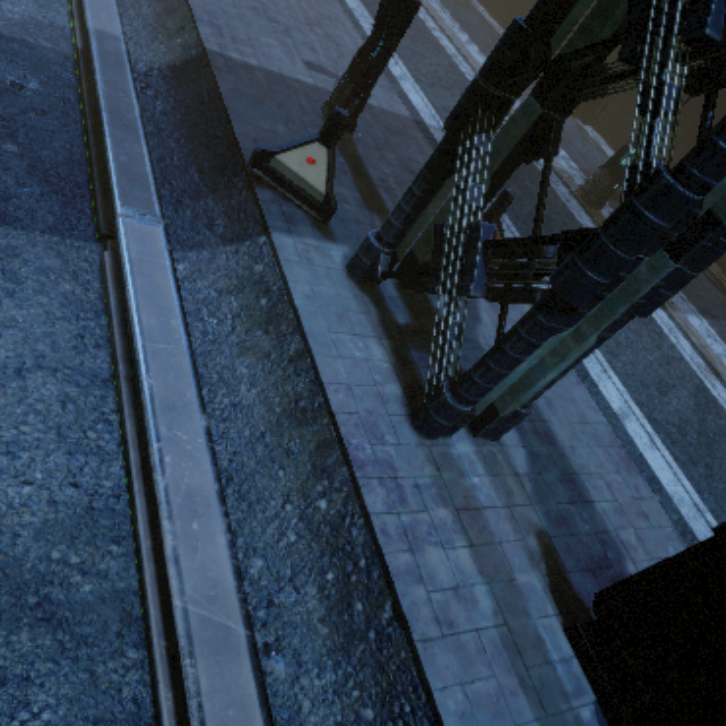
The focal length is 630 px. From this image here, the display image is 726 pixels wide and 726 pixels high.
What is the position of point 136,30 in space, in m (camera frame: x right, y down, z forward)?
(-4.68, -6.82, 12.44)

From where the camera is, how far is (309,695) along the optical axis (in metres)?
5.78

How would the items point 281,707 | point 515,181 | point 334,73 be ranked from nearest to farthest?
point 281,707 < point 334,73 < point 515,181

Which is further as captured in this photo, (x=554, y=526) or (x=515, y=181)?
(x=515, y=181)

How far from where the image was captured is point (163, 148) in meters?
10.3

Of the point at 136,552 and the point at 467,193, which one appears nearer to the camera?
the point at 136,552

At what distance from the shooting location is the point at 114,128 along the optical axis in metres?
9.00

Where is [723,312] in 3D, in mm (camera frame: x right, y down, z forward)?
(8513, -1194, 16205)

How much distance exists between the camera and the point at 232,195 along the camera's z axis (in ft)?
31.0

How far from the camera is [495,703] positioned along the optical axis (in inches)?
229

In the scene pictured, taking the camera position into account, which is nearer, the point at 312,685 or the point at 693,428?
the point at 312,685

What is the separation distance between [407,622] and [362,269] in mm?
4716

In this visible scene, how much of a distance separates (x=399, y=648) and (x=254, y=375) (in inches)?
140

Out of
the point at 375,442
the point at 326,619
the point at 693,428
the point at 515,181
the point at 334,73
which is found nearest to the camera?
the point at 326,619

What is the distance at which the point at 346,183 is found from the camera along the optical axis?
10774mm

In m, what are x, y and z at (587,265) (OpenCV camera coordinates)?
(1.97, -0.87, 5.89)

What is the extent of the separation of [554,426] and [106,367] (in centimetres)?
612

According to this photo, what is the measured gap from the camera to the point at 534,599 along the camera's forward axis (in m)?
6.90

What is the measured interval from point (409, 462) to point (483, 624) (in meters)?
1.82

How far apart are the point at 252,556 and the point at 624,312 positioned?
4.53m

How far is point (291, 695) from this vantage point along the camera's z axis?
5.77 metres

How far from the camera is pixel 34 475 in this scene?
232 inches

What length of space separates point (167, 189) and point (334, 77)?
18.9 ft
